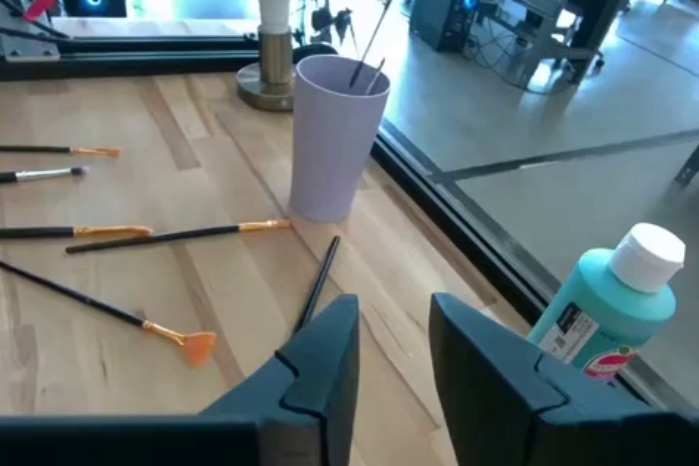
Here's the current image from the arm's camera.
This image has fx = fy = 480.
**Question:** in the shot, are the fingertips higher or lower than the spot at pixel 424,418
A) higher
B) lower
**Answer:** A

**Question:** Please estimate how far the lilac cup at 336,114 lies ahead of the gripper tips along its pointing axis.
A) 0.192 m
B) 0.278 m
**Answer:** B

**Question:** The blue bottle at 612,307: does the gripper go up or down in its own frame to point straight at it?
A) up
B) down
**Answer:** B

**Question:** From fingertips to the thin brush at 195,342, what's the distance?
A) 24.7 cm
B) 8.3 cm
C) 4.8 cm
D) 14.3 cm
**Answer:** A

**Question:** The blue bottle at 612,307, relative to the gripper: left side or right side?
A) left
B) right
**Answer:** B

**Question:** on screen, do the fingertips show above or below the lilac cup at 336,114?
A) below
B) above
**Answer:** A

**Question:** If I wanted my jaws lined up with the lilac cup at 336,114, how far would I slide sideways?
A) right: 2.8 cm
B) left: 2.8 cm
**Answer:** B

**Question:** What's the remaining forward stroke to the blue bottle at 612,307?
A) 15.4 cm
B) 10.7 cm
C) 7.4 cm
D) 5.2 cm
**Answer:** B

